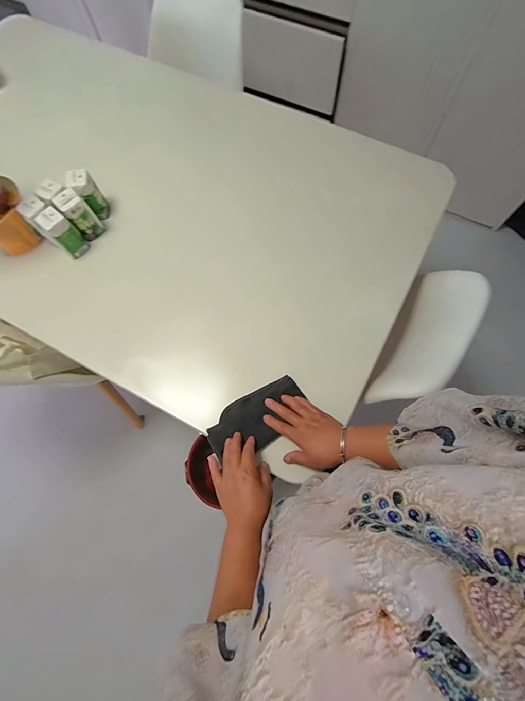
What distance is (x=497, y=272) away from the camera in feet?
5.430

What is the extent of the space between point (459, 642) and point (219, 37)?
1.374m

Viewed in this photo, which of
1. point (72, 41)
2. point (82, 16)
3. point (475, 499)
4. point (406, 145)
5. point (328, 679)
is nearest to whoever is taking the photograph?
point (328, 679)

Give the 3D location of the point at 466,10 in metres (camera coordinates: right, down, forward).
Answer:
(0.639, -1.065, 1.068)

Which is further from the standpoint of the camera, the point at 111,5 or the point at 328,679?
the point at 111,5

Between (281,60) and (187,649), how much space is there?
1853 millimetres

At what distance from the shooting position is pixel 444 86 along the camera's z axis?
47.76 inches

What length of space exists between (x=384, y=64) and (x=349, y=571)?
1.617 meters

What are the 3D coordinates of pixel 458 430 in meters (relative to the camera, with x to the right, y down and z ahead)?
(0.215, 0.087, 0.374)

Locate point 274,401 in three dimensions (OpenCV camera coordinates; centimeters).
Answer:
(2.1, 9.1, 61.1)

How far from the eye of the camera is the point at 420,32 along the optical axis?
1155 mm

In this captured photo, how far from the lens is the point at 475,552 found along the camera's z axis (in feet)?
0.658

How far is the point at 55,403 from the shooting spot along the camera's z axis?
211.0cm

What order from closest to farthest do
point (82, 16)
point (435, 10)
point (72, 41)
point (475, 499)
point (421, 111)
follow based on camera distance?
point (475, 499)
point (72, 41)
point (435, 10)
point (421, 111)
point (82, 16)

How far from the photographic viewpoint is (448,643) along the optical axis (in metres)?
0.175

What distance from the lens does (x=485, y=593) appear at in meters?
0.172

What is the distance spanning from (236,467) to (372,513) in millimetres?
312

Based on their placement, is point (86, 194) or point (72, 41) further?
point (72, 41)

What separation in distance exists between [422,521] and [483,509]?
0.040m

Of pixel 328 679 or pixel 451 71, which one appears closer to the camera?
pixel 328 679

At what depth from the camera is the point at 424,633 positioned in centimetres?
18.6

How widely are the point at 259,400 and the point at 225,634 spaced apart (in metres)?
0.356

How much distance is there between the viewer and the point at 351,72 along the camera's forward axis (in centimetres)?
131.9
